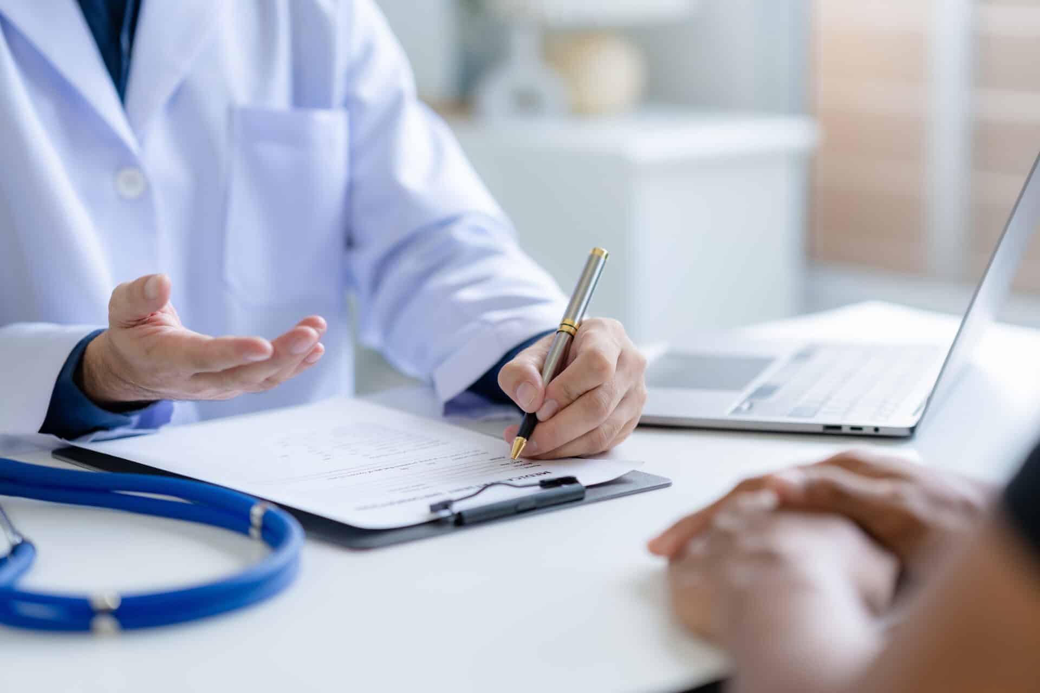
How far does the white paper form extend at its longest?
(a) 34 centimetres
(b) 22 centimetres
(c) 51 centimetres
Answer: (a) 34 centimetres
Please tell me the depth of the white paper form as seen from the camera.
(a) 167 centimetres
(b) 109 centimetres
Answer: (b) 109 centimetres
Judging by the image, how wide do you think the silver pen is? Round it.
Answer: 1 centimetre
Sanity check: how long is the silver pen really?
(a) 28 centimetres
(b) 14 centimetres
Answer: (b) 14 centimetres
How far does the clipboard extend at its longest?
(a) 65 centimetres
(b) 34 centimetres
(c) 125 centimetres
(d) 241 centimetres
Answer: (b) 34 centimetres
